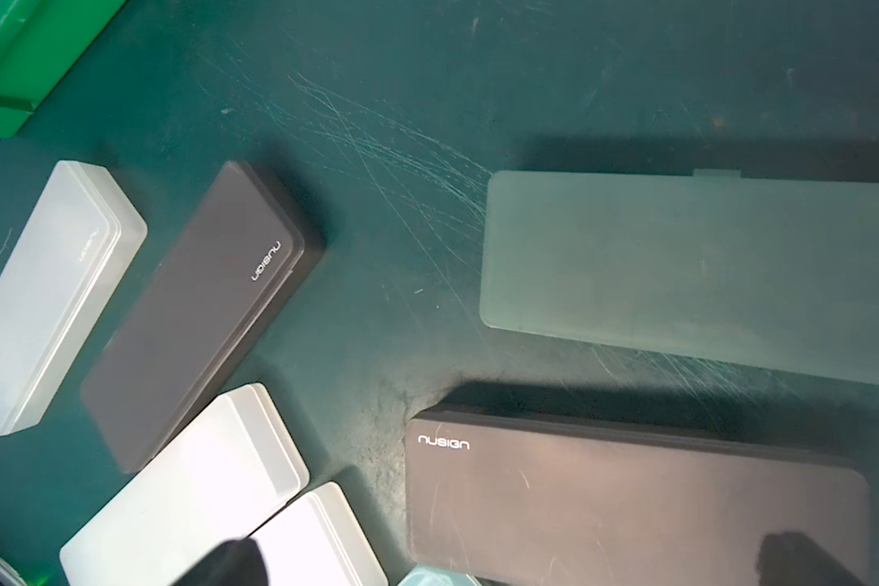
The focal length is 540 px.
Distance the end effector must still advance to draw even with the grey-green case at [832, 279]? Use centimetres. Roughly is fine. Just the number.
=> 12
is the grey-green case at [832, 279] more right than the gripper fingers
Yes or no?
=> Yes.
